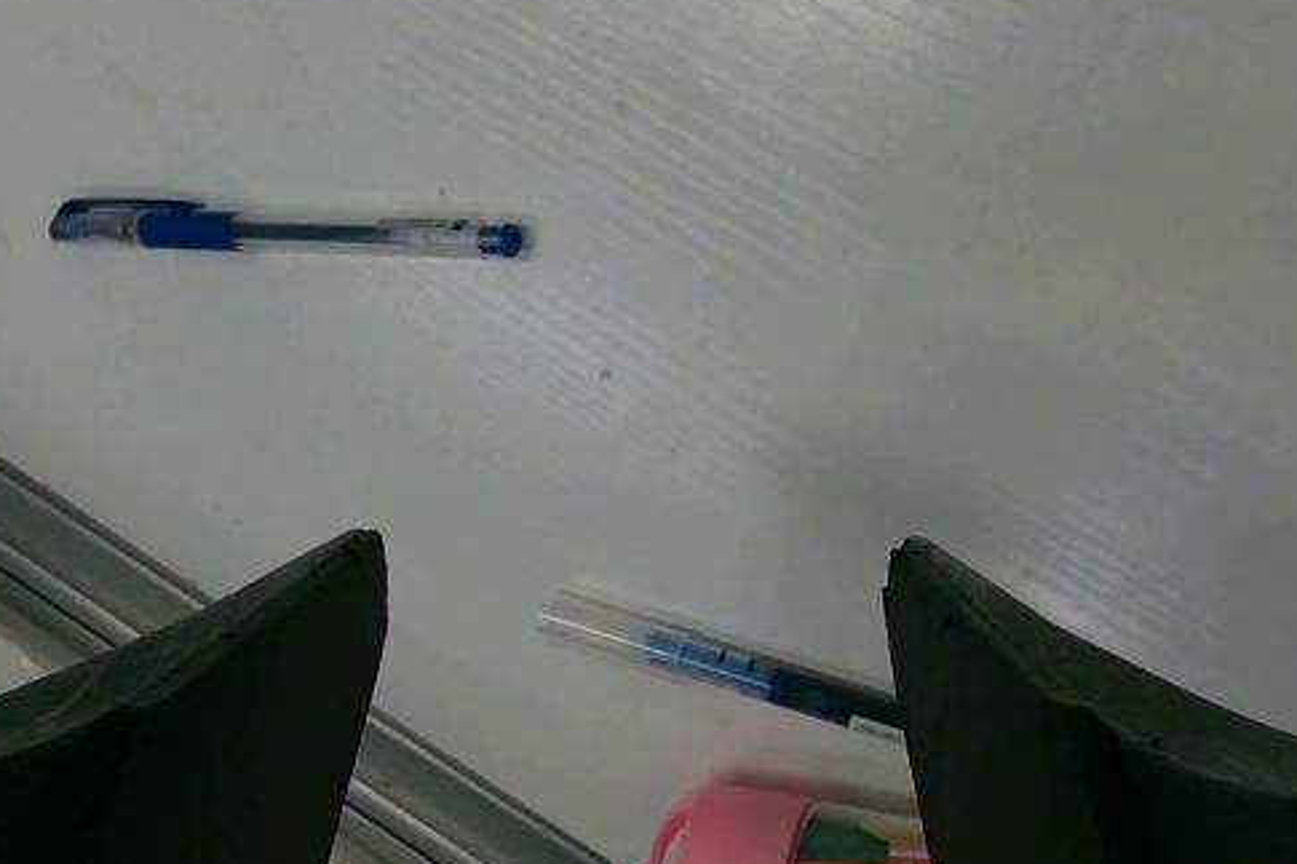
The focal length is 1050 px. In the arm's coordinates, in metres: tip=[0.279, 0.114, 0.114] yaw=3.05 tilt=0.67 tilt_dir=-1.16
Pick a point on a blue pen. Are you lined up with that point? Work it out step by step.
Blue pen: pixel (153, 223)
Where the gripper would land, going straight down: (808, 387)
Offset right in the picture: about -0.179 m
Offset up in the picture: about 0.032 m
Picture right, in the arm's axes = (cos(yaw), sin(yaw)) = (cos(3.05), sin(3.05)) = (-0.996, 0.091)
Picture up, in the arm's axes = (-sin(yaw), cos(yaw)) = (-0.091, -0.996)
Move = offset right * picture right + offset up * picture up = -0.179 * (-0.996, 0.091) + 0.032 * (-0.091, -0.996) = (0.175, -0.048) m
New position = tip + move = (0.279, 0.114) + (0.175, -0.048) = (0.454, 0.066) m
Length of the move = sqrt(0.175^2 + (-0.048)^2) = 0.181 m
Lined up (within 0.02 m)? 0.181 >= 0.02, so no
